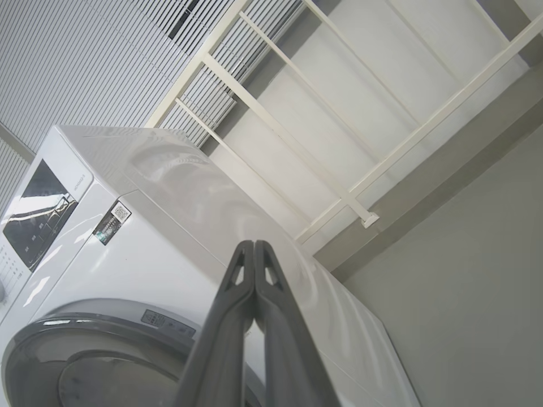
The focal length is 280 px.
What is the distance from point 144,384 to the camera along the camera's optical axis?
43.5cm

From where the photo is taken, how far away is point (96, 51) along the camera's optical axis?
1280mm

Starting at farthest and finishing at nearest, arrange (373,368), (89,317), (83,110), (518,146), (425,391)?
(83,110) > (518,146) > (425,391) > (373,368) > (89,317)

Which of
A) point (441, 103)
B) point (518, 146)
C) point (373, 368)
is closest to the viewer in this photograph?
point (373, 368)

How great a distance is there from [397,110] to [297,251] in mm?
811

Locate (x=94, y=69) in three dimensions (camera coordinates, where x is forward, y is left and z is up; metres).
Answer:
(1.302, 0.846, 0.645)

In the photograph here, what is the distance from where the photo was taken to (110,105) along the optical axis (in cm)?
133.7

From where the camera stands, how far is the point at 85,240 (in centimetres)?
34.9

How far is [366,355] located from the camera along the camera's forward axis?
0.547 metres

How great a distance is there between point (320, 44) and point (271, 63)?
0.205m

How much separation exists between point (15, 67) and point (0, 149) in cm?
46.8

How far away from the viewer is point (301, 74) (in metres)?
1.183

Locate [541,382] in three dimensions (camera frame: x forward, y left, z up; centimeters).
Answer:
(46.4, -45.9, -30.4)

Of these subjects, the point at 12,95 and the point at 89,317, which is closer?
the point at 89,317

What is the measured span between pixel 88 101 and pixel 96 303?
1.355 m

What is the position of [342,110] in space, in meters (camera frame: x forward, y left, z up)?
(1.217, -0.288, 0.382)

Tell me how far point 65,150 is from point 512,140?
1.291 metres

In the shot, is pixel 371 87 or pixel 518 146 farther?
pixel 371 87

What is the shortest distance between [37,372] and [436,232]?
1.132m

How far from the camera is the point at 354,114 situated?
3.988 ft

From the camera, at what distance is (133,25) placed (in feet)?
4.053

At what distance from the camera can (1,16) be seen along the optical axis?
1278 mm
